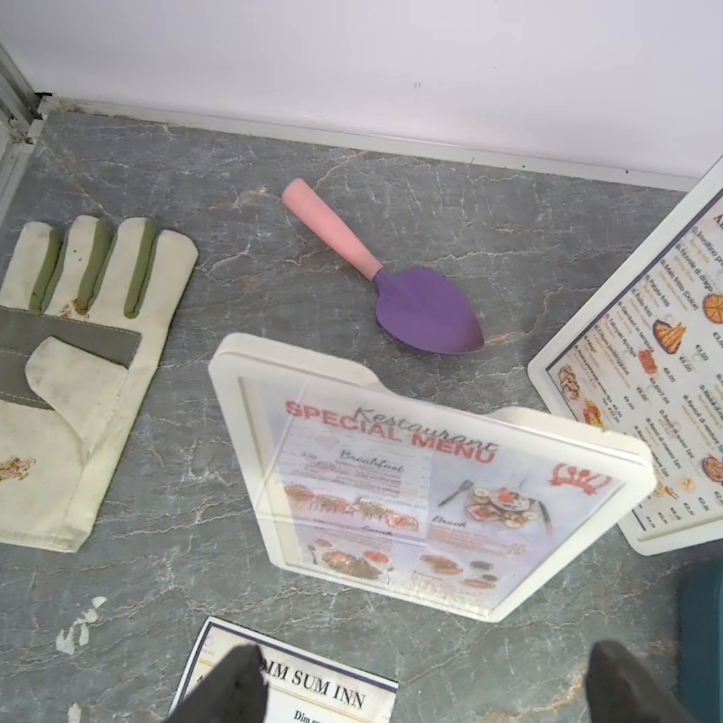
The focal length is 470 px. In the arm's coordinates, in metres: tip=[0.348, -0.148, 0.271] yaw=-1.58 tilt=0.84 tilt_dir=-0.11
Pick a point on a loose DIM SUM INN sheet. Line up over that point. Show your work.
Loose DIM SUM INN sheet: pixel (321, 717)
Going straight down, the gripper lands at: (377, 620)
Offset right in the picture ~ -0.036 m
Offset up in the picture ~ -0.057 m
Picture right, in the arm's axes = (cos(yaw), sin(yaw)) = (cos(-1.58), sin(-1.58)) = (-0.009, -1.000)
Picture up, in the arm's axes = (-sin(yaw), cos(yaw)) = (1.000, -0.009)
Move = offset right * picture right + offset up * picture up = -0.036 * (-0.009, -1.000) + (-0.057) * (1.000, -0.009) = (-0.057, 0.037) m
New position = tip + move = (0.348, -0.148) + (-0.057, 0.037) = (0.291, -0.111) m
Distance to move = sqrt((-0.057)**2 + 0.037**2) = 0.068 m
Lined up to begin with (within 0.02 m)? 0.068 >= 0.02, so no
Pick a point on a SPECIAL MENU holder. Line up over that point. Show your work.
SPECIAL MENU holder: pixel (430, 489)
Going straight down, the gripper lands at: (377, 620)
Offset right in the picture ~ 0.016 m
Offset up in the picture ~ 0.055 m
Picture right, in the arm's axes = (cos(yaw), sin(yaw)) = (cos(-1.58), sin(-1.58)) = (-0.009, -1.000)
Picture up, in the arm's axes = (-sin(yaw), cos(yaw)) = (1.000, -0.009)
Move = offset right * picture right + offset up * picture up = 0.016 * (-0.009, -1.000) + 0.055 * (1.000, -0.009) = (0.055, -0.016) m
New position = tip + move = (0.348, -0.148) + (0.055, -0.016) = (0.403, -0.164) m
Distance to move = sqrt(0.055**2 + (-0.016)**2) = 0.057 m
Lined up to begin with (within 0.02 m)? 0.057 >= 0.02, so no
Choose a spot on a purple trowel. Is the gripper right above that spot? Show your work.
Purple trowel: pixel (416, 309)
Going straight down, the gripper lands at: (377, 620)
Offset right in the picture ~ 0.027 m
Offset up in the picture ~ 0.235 m
Picture right, in the arm's axes = (cos(yaw), sin(yaw)) = (cos(-1.58), sin(-1.58)) = (-0.009, -1.000)
Picture up, in the arm's axes = (-sin(yaw), cos(yaw)) = (1.000, -0.009)
Move = offset right * picture right + offset up * picture up = 0.027 * (-0.009, -1.000) + 0.235 * (1.000, -0.009) = (0.235, -0.029) m
New position = tip + move = (0.348, -0.148) + (0.235, -0.029) = (0.583, -0.177) m
Distance to move = sqrt(0.235**2 + (-0.029)**2) = 0.237 m
Lined up (within 0.02 m)? 0.237 >= 0.02, so no
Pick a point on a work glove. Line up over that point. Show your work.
Work glove: pixel (50, 387)
Going straight down, the gripper lands at: (377, 620)
Offset right in the picture ~ -0.257 m
Offset up in the picture ~ 0.157 m
Picture right, in the arm's axes = (cos(yaw), sin(yaw)) = (cos(-1.58), sin(-1.58)) = (-0.009, -1.000)
Picture up, in the arm's axes = (-sin(yaw), cos(yaw)) = (1.000, -0.009)
Move = offset right * picture right + offset up * picture up = -0.257 * (-0.009, -1.000) + 0.157 * (1.000, -0.009) = (0.159, 0.256) m
New position = tip + move = (0.348, -0.148) + (0.159, 0.256) = (0.507, 0.108) m
Distance to move = sqrt(0.159**2 + 0.256**2) = 0.301 m
Lined up to begin with (within 0.02 m)? 0.301 >= 0.02, so no
